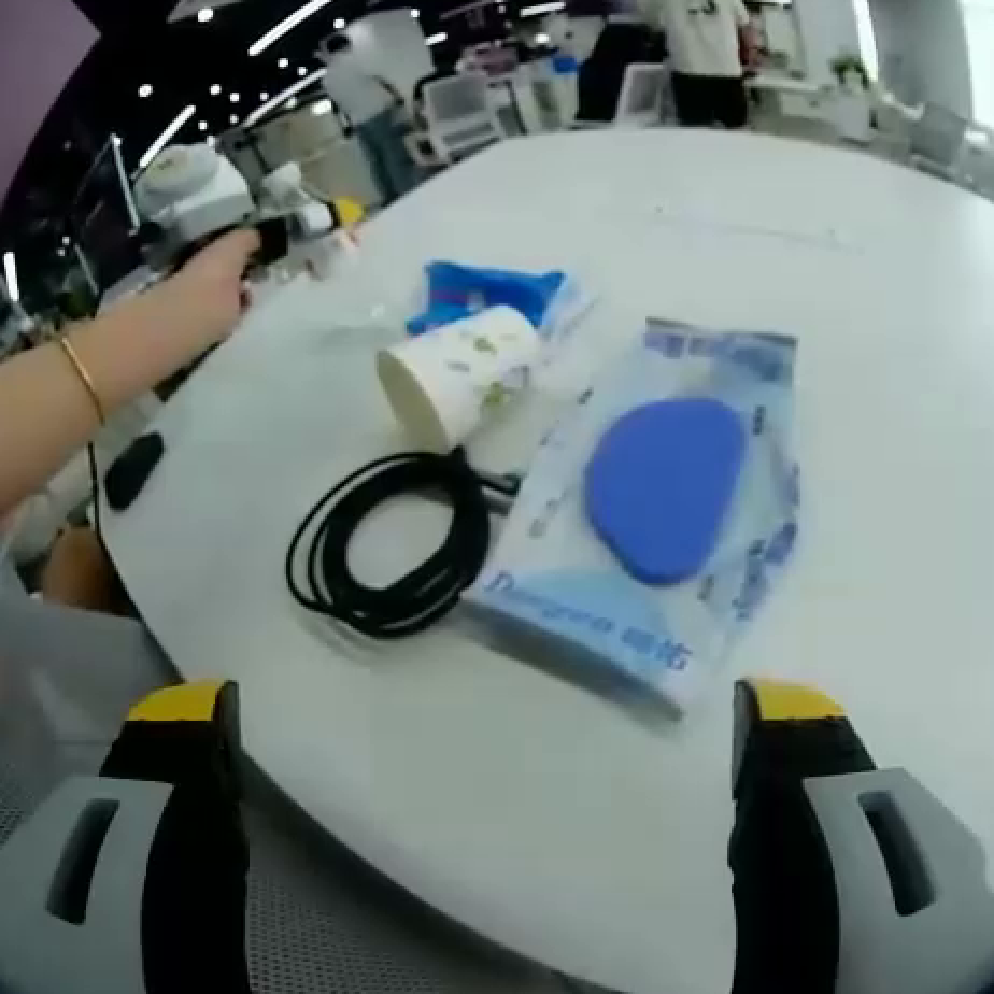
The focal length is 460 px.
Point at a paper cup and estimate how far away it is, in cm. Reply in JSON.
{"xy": [457, 375], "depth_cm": 23.1}
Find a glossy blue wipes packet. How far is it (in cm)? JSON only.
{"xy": [657, 508], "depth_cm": 19.5}
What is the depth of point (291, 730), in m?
0.190
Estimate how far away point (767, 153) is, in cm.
50.4
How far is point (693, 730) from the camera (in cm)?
14.4
